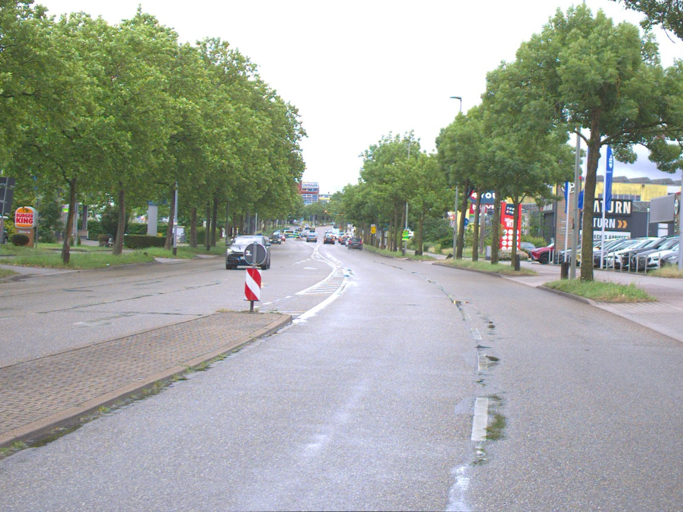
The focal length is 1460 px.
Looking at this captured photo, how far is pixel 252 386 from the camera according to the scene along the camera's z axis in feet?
47.7

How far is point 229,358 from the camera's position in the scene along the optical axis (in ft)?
58.7

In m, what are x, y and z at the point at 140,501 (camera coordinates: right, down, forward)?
(-1.14, 1.38, 8.31)

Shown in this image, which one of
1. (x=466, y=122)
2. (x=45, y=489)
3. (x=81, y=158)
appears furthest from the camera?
(x=466, y=122)

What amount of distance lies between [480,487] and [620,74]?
31.6m

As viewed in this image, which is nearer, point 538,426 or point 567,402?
point 538,426

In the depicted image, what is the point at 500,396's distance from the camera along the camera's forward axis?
14.2m

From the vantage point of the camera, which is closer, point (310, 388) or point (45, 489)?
point (45, 489)

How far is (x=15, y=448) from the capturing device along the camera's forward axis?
33.1 ft

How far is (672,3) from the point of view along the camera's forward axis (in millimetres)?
21212

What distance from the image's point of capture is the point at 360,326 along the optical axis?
82.8ft

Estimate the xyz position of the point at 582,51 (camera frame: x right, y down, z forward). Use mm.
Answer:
(6569, -5559, 39927)

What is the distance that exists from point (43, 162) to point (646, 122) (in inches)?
1057

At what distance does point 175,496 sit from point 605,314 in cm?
2361

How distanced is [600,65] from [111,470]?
1272 inches

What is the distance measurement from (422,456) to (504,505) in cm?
171

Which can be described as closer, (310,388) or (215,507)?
(215,507)

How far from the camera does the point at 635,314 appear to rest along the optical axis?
102 ft

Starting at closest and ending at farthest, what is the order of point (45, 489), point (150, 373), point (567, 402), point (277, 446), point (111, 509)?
point (111, 509) < point (45, 489) < point (277, 446) < point (567, 402) < point (150, 373)

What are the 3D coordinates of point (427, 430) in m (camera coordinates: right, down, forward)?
(0.68, 1.39, 11.71)

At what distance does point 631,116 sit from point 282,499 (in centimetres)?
3278

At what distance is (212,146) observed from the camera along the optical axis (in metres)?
75.9

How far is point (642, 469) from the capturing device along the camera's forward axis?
9.90m
